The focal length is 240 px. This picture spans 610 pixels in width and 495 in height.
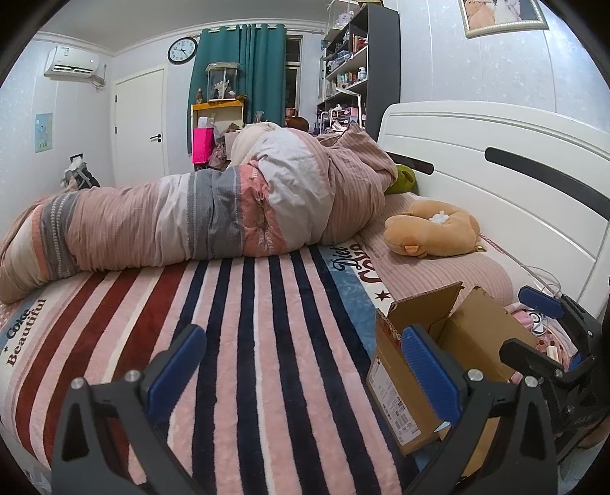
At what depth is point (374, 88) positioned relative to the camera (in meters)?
1.181

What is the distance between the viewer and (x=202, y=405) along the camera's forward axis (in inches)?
11.03

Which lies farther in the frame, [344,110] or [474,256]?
[344,110]

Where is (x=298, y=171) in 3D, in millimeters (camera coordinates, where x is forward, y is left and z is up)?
(571, 15, 221)

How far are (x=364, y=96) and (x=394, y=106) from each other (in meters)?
0.362

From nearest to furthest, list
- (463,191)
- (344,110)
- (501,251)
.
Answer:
(501,251) → (463,191) → (344,110)

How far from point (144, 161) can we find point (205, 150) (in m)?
1.072

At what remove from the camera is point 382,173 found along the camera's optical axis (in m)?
0.700

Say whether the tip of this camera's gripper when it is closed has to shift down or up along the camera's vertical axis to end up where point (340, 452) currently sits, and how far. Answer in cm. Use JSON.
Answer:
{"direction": "down", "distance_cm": 22.8}

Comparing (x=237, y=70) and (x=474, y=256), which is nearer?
(x=474, y=256)

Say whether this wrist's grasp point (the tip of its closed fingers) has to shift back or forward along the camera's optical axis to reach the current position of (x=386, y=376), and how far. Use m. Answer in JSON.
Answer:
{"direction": "forward", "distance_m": 0.133}

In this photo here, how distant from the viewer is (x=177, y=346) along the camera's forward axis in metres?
0.085

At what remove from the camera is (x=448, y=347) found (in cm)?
31.4

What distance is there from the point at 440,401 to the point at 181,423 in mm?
348

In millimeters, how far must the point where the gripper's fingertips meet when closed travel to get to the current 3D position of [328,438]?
250

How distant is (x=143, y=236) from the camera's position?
0.514 meters

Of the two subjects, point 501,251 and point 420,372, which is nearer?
point 420,372

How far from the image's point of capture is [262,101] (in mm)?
2274

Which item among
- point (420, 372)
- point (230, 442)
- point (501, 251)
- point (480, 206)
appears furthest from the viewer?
point (480, 206)

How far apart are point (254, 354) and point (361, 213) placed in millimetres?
498

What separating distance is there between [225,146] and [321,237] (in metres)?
2.074

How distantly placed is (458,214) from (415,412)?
2.083 feet

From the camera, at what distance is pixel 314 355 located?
391 millimetres

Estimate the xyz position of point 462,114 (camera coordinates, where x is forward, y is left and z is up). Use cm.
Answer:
(65.3, -64.6, 58.8)

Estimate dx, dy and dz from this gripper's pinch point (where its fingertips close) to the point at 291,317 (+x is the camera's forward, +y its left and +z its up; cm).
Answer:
(34.5, 2.6, -8.9)

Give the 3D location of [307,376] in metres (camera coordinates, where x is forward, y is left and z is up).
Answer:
(0.350, -0.005, -0.195)

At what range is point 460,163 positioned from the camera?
72.4 centimetres
